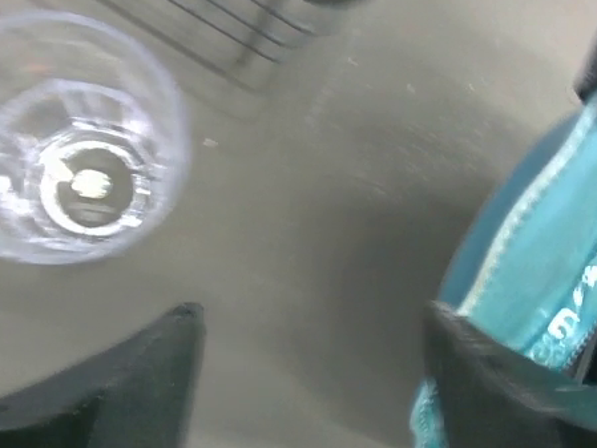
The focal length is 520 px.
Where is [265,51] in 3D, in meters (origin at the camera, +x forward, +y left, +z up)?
(0.285, 0.018, 0.093)

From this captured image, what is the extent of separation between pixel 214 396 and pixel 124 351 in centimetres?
16.0

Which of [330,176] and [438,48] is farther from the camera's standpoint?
[438,48]

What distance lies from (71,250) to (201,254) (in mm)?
60

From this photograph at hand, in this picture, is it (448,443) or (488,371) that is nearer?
(488,371)

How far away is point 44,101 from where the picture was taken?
8.54 inches

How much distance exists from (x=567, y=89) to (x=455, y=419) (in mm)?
279

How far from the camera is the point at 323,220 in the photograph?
279mm

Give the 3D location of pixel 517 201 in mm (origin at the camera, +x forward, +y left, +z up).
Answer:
(156, -66, 7)

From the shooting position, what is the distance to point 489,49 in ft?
1.044

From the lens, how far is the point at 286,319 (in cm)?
26.8

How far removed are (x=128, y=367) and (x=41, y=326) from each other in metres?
0.169

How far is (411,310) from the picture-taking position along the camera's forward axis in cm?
28.4

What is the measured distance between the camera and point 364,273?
0.280 m

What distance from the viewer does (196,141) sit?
0.885ft

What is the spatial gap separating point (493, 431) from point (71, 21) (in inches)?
6.90

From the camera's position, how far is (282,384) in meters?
0.263

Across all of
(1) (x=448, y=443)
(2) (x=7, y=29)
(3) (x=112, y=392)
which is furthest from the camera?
(2) (x=7, y=29)

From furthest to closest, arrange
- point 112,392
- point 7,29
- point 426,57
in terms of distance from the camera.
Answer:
point 426,57
point 7,29
point 112,392

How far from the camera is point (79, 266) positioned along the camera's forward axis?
0.816 ft

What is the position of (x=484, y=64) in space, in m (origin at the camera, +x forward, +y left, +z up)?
(0.316, -0.113, 0.096)

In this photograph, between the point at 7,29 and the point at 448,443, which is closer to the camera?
the point at 448,443

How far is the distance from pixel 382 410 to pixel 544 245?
0.392 feet
